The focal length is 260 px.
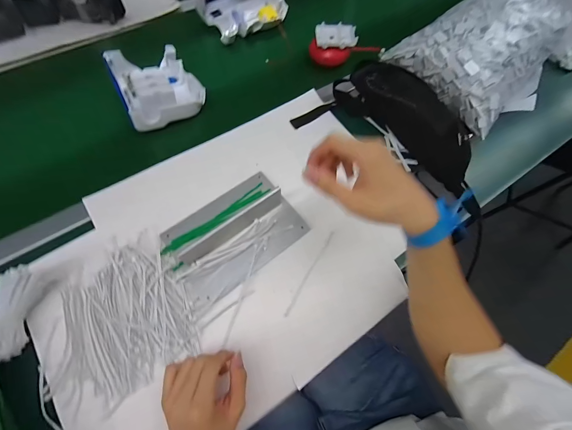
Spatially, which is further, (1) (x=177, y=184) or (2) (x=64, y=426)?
(1) (x=177, y=184)

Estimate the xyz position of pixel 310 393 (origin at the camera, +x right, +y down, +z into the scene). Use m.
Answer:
(0.044, 0.318, 0.469)

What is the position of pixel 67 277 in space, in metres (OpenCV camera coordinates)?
(-0.323, 0.092, 0.389)

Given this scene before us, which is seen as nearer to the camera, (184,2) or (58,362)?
(58,362)

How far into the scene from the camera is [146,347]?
13.87 inches

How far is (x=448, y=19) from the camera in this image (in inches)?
20.28

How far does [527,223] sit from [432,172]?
101.0cm

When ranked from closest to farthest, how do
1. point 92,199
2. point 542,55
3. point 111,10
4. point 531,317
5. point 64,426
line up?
point 64,426 < point 92,199 < point 542,55 < point 111,10 < point 531,317

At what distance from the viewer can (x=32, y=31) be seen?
621 millimetres

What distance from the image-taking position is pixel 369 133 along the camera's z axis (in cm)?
53.5

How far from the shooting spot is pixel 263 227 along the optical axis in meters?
0.42

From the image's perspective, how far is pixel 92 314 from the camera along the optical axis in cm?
37.2

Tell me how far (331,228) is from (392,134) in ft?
0.79

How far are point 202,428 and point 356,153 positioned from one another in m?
0.33

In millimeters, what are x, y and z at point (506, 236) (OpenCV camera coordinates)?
(955, 94, 1138)

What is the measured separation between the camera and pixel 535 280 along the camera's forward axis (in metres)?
1.12

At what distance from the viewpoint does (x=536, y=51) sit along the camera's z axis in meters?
0.49

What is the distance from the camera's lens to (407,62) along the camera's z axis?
0.54 meters

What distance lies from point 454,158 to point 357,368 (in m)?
0.40

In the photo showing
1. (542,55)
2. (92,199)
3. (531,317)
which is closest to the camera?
(92,199)

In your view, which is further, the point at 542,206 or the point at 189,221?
the point at 542,206

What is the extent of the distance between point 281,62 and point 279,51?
0.03 m

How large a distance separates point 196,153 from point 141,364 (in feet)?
1.22
